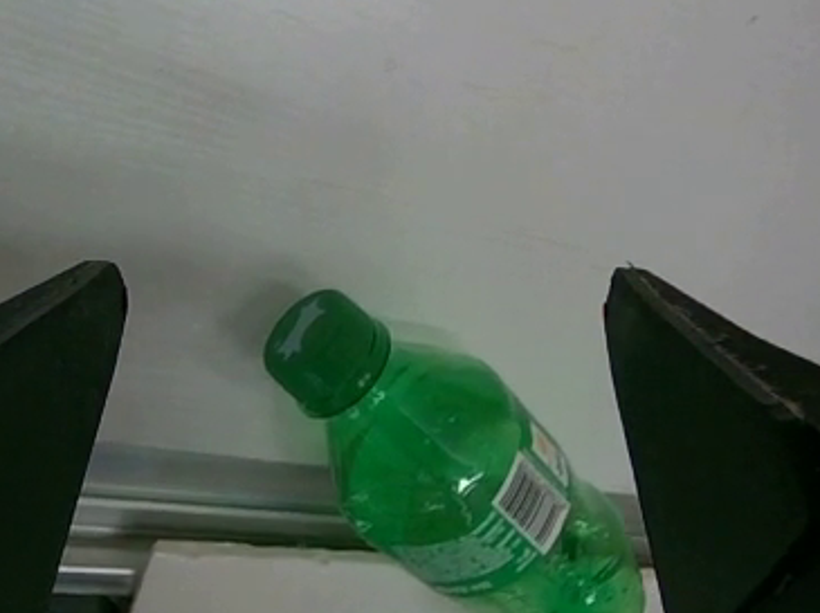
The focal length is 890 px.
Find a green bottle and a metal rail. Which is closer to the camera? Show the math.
Green bottle: at (468, 492), depth ≈ 24.0 cm
Metal rail: at (207, 497), depth ≈ 28.3 cm
Depths: 24.0 < 28.3
Closer to the camera: green bottle
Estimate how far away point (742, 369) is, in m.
0.096
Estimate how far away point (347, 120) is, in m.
0.256
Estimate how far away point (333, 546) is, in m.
0.307
